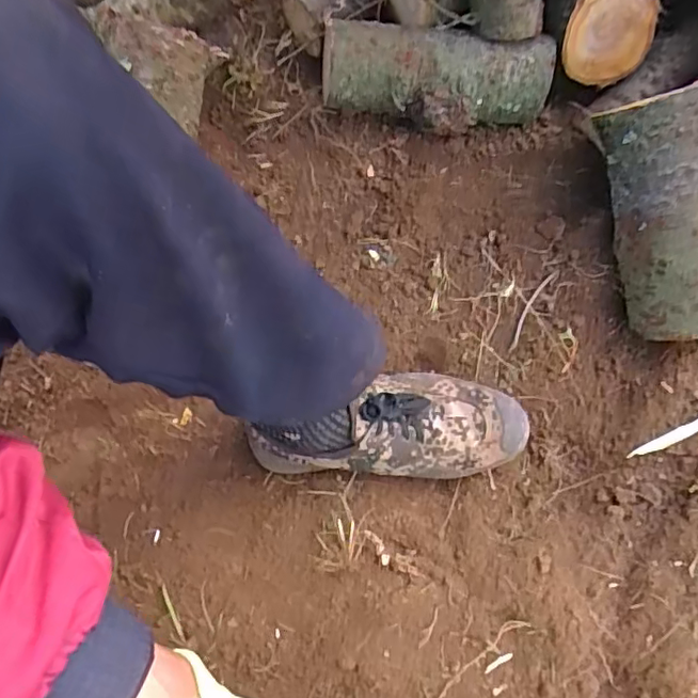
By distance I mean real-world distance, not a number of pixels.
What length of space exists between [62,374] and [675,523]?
65.4 cm

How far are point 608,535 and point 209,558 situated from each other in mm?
385

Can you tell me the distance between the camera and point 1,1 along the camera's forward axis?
0.635 ft

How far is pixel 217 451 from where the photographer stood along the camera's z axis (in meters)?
0.664

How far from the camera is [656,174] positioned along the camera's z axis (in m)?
0.629

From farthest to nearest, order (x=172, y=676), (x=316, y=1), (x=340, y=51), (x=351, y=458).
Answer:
(x=316, y=1)
(x=340, y=51)
(x=351, y=458)
(x=172, y=676)

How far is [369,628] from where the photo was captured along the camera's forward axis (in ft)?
1.751

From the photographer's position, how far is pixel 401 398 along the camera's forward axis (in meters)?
0.597

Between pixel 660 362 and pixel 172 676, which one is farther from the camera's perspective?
pixel 660 362

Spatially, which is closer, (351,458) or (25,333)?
(25,333)

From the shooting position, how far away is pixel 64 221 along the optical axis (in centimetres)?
22.1

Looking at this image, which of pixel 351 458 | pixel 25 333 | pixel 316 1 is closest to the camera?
pixel 25 333

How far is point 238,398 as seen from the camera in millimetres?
429

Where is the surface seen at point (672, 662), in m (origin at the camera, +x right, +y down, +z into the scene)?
(0.286, 0.278, 0.568)

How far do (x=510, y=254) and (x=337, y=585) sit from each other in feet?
1.363

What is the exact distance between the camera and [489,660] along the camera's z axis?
553 millimetres

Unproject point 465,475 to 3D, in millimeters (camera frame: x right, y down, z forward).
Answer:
(115, 126, 624)

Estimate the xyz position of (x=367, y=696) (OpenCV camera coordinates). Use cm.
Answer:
(1.5, 29.8, 53.1)

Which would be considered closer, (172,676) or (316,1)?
(172,676)

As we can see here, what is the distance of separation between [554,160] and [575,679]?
0.556 meters

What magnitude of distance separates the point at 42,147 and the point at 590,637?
1.938 feet

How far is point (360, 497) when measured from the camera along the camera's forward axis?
62.0 centimetres

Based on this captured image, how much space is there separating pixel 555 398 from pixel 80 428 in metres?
0.529
